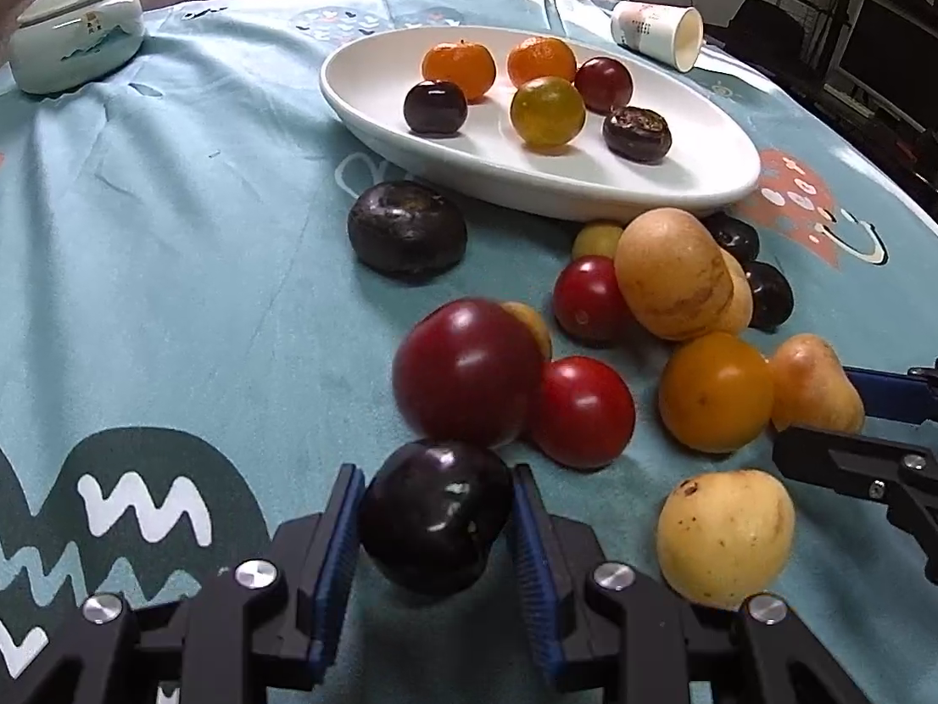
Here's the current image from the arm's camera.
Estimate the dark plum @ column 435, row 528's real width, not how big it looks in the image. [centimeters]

2.9 cm

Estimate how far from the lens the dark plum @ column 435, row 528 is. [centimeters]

9.9 cm

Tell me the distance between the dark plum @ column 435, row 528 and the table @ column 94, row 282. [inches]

6.7 in

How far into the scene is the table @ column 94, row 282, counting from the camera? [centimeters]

17.9 cm

